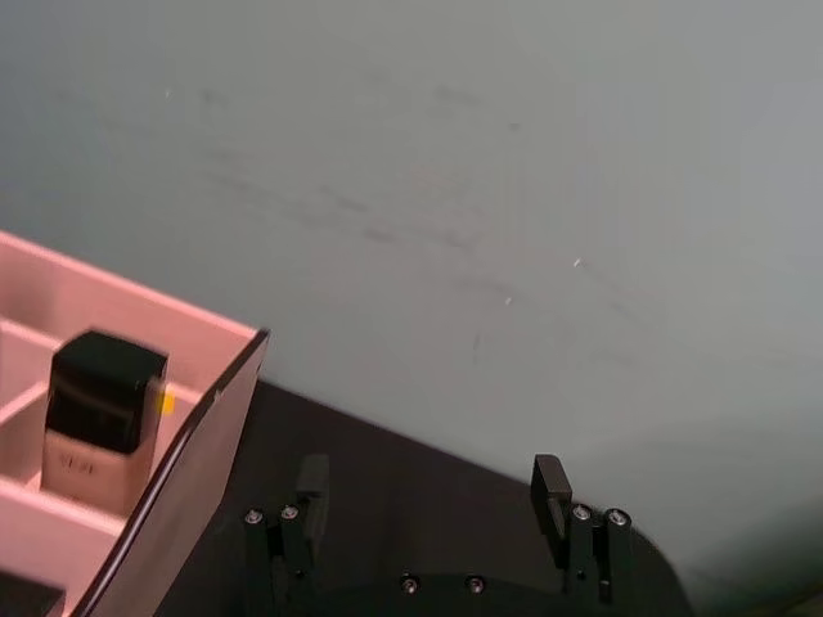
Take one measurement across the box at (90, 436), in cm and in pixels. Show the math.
Physical size: about 14.6 cm
Opposite edges: (47, 584), (135, 283)
Apparent size = sqrt((135 - 47)^2 + (584 - 283)^2) = 314 px
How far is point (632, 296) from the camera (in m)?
0.412
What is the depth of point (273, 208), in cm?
42.0
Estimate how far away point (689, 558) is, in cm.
51.2
